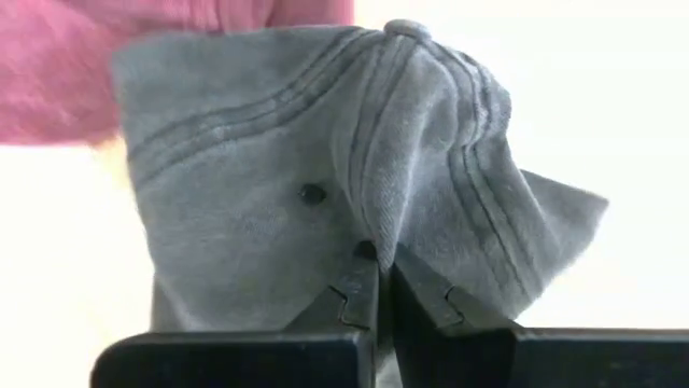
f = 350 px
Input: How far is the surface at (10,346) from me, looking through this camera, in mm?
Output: Its depth is about 183 millimetres.
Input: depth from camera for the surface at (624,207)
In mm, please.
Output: Looks like 156 millimetres.
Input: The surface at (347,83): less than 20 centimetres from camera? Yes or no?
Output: Yes
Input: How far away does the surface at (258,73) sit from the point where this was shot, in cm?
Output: Around 12 centimetres.
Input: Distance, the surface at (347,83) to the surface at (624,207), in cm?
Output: approx 14 centimetres
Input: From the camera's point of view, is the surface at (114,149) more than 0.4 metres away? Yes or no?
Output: No
